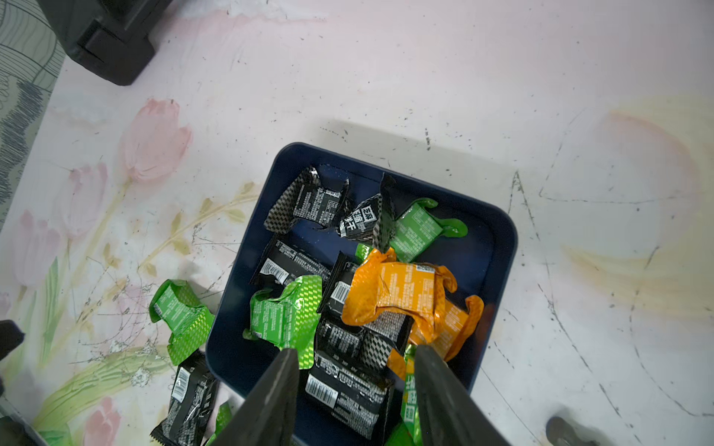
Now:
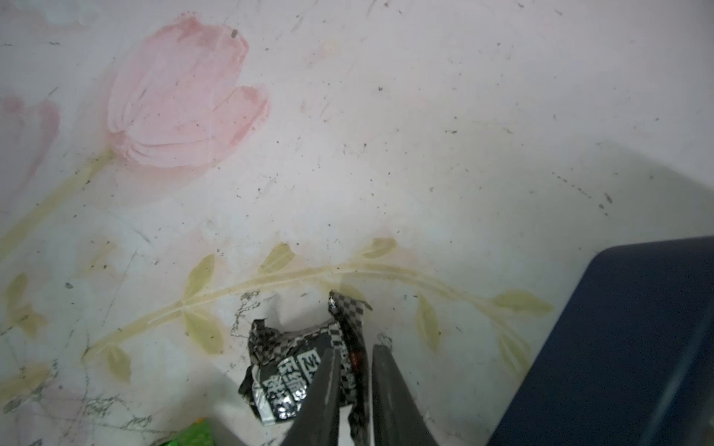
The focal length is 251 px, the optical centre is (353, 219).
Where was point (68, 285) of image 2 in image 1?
[126, 243]
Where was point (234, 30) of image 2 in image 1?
[172, 100]
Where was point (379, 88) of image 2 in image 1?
[240, 108]
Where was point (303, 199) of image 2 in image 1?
[213, 175]
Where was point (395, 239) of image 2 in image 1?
[253, 182]
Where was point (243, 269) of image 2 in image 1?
[192, 215]
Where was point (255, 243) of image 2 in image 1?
[195, 202]
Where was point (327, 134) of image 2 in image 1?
[219, 140]
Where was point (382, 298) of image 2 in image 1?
[250, 210]
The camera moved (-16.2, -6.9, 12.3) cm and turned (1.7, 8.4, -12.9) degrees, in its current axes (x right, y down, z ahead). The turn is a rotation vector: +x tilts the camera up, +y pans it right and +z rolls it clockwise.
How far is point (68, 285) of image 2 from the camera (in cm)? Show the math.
Match in image 1: (126, 243)
Lens distortion: small
Corrected for the turn = (126, 243) rotated by (-1.7, -8.4, 12.9) degrees = (48, 191)
Shift in y = 191 − 285 = -94 px
Pixels from centre = 191 − 219 = -28 px
Depth = (focal length × move down − pixels from centre × move ahead) / shift = (251 × (-6.9) − (-28) × 12.3) / (-94) = (-1731.9 − (-344.4)) / (-94) = -1387.5 / (-94) = 14.8 cm
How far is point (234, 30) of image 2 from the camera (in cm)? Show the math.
Match in image 1: (172, 100)
Lens distortion: small, but non-square pixels can throw off triangulation
Depth by eye ≈ 17.2 cm
